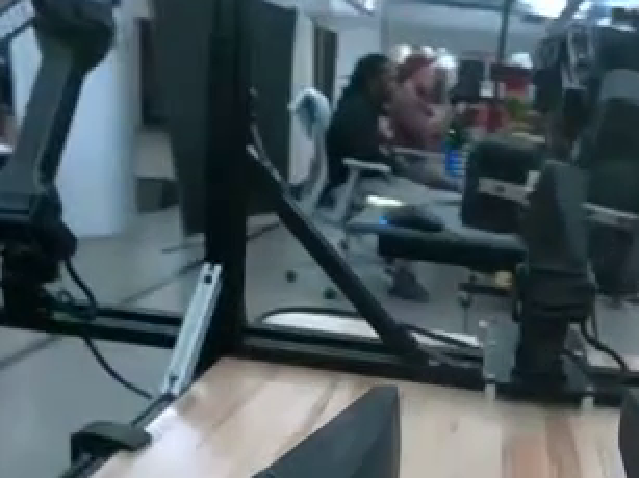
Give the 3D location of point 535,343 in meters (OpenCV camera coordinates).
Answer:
(0.236, 0.114, 0.704)

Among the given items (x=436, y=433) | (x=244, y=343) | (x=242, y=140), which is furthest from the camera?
(x=244, y=343)

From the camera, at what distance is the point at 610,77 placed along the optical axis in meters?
0.405

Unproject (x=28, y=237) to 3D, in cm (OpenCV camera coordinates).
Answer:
(-31.0, 0.2, 81.0)

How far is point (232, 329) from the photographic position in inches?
30.97

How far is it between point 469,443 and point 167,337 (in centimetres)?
36.8

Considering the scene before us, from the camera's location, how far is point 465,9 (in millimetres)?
4000

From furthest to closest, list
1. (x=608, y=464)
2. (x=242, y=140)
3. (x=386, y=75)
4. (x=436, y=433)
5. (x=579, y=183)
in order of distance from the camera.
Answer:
1. (x=386, y=75)
2. (x=242, y=140)
3. (x=436, y=433)
4. (x=608, y=464)
5. (x=579, y=183)

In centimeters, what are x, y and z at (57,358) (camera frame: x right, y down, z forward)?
(-99.8, 47.4, 282.8)

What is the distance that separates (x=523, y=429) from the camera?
0.636 metres

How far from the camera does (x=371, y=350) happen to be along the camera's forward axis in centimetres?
77.5

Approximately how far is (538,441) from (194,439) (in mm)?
314

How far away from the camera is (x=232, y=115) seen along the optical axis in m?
0.730

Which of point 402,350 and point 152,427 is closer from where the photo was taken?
point 152,427

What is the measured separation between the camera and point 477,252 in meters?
1.142

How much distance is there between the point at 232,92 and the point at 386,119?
2462 millimetres

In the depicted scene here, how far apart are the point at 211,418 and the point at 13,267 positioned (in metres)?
0.332

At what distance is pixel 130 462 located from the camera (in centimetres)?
56.9

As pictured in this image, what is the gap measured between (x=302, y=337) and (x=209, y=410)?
0.601ft

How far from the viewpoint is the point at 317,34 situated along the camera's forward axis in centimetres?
437.1

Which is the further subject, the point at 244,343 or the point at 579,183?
the point at 244,343

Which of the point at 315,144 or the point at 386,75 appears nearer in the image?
the point at 386,75

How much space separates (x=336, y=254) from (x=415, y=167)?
2.326 meters
